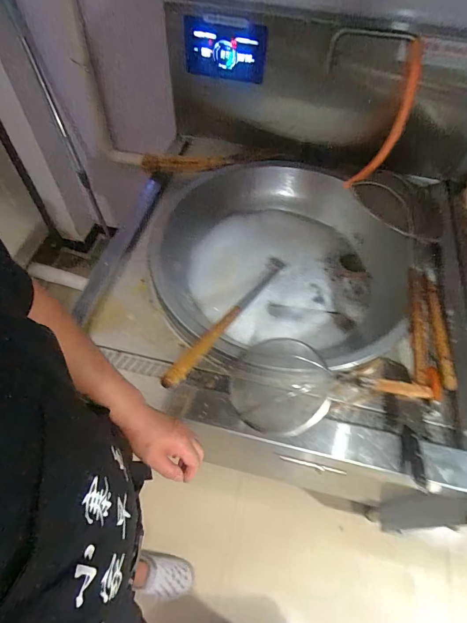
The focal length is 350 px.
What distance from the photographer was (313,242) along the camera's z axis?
1.178 metres

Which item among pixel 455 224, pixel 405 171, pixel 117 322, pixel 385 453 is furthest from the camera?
pixel 405 171

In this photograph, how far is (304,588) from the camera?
1.191 meters

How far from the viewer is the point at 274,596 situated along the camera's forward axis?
1.174 metres

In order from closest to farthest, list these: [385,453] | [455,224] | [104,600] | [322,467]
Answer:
[104,600]
[385,453]
[322,467]
[455,224]

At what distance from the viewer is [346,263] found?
44.70 inches

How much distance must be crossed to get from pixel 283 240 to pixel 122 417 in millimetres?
854

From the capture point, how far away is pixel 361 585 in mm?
1196

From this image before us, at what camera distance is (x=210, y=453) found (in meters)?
1.163

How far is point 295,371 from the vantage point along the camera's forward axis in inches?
31.49

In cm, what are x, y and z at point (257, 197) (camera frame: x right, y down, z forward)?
(8.3, -38.7, 117.7)

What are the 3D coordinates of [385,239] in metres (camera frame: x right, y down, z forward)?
(0.489, -0.233, 1.116)

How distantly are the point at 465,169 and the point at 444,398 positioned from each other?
0.838m

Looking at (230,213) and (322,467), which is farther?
(230,213)

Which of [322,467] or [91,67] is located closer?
[322,467]

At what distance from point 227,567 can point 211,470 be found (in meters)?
0.313

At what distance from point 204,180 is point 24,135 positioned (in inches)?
32.42

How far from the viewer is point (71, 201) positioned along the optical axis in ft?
5.493

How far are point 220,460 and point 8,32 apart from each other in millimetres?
1630

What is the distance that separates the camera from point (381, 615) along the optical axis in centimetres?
115.5

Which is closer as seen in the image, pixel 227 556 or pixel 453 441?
pixel 453 441

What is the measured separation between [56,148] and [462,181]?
5.212ft

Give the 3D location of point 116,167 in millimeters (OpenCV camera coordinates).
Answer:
(-520, -643, 1549)
